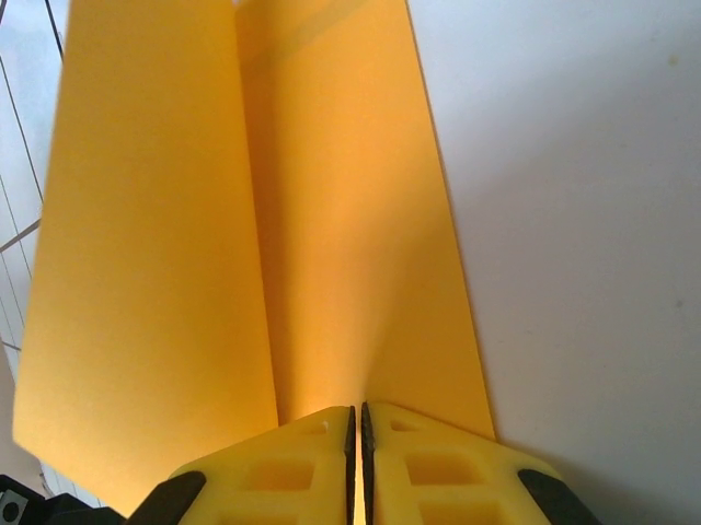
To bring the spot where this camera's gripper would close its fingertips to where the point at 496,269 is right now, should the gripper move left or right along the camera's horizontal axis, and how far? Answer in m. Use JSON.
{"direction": "right", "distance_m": 0.021}

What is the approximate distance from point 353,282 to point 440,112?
3.7 centimetres

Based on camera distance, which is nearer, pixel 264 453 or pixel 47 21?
pixel 264 453

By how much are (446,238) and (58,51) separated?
187 millimetres

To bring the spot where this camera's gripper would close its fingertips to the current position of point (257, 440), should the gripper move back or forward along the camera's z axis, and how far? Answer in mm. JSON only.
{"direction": "back", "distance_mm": 20}

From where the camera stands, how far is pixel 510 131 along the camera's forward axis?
0.06 meters

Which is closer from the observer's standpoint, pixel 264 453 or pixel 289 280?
pixel 264 453

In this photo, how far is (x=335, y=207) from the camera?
0.09 m

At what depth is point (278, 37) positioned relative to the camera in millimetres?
88

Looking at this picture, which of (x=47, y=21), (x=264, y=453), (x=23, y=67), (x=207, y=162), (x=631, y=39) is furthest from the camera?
(x=23, y=67)

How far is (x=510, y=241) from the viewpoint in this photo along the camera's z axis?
0.06 metres

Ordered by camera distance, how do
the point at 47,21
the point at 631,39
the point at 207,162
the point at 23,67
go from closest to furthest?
1. the point at 631,39
2. the point at 207,162
3. the point at 47,21
4. the point at 23,67

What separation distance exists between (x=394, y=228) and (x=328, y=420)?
0.04 metres

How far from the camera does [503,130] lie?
0.06 meters

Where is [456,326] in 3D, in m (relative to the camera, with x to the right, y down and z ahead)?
(0.018, 0.010, 0.073)

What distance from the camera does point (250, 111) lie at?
0.10 m

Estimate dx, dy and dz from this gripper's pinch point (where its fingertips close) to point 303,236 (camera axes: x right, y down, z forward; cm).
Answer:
(-1.2, -4.1, 0.2)

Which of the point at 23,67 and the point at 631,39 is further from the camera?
the point at 23,67

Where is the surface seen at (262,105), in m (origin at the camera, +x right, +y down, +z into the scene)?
(-0.020, -0.036, 0.097)

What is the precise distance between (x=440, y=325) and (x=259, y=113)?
0.06m

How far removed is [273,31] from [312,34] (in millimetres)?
13

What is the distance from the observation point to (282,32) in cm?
8.7

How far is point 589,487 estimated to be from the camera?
65 millimetres

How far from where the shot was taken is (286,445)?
0.235ft

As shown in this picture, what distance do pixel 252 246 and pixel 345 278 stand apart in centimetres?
2.8

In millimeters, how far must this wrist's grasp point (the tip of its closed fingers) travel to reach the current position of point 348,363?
14

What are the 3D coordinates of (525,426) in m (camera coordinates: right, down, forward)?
(0.028, 0.026, 0.070)
